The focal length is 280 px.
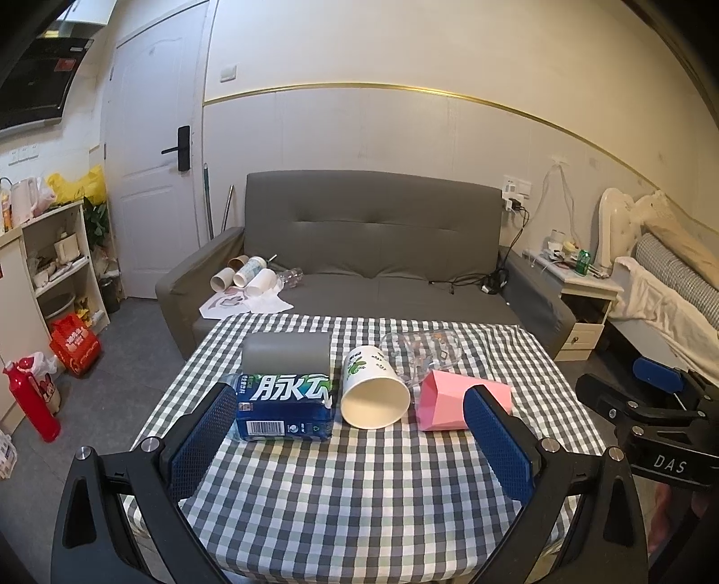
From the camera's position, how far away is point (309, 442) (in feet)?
0.851

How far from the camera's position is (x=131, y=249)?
1.384 m

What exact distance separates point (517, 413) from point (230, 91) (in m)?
1.567

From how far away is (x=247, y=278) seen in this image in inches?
39.84

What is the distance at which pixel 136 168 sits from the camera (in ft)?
3.693

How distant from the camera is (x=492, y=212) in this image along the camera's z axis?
1053 mm

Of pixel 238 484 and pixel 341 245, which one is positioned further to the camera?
pixel 341 245

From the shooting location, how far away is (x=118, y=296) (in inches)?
58.22

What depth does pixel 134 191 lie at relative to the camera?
1.196 meters

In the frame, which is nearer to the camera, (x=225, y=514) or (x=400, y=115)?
(x=225, y=514)

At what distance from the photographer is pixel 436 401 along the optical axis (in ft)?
0.810

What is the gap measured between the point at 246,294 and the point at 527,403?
0.930 metres

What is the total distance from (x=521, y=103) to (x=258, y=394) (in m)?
1.528

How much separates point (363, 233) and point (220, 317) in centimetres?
65.3

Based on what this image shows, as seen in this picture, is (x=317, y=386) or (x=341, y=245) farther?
(x=341, y=245)

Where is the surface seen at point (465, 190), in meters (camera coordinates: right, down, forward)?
(0.496, -0.504, 1.037)

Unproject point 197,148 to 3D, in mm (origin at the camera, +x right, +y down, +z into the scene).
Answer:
(-780, -818, 1086)
